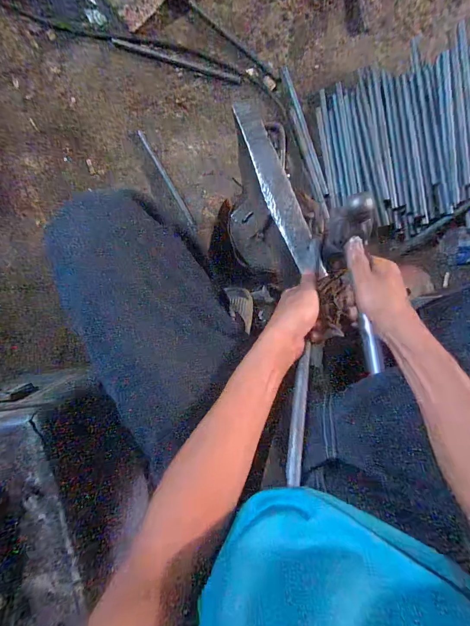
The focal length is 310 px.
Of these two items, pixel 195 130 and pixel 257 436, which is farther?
pixel 195 130

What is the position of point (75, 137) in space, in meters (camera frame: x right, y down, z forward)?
(-0.423, -0.466, 0.818)

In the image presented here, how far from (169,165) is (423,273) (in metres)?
0.729

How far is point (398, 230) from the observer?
790mm

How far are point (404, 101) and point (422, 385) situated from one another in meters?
0.745

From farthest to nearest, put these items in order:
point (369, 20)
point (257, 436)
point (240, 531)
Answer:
point (369, 20)
point (257, 436)
point (240, 531)

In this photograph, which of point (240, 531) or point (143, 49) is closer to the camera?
point (240, 531)

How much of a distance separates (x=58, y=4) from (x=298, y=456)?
117.4 cm

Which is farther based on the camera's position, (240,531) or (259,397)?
(259,397)

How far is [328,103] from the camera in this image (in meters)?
0.792

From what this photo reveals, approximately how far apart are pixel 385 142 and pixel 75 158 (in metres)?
0.797

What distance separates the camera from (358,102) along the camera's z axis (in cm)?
78.1

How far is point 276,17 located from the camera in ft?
2.643

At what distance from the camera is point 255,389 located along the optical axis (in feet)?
1.127

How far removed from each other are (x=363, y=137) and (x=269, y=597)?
2.965 ft

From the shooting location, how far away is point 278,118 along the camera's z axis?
0.793m

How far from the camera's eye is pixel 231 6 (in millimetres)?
806

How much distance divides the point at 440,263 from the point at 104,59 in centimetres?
102.6

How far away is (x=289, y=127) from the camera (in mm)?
794

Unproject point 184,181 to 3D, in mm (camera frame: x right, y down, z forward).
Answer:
(-135, -349, 821)

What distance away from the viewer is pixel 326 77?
2.594 ft

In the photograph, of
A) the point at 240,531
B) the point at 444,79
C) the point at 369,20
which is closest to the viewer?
the point at 240,531

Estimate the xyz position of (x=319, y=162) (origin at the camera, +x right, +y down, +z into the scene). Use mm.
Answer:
(217, -390, 798)
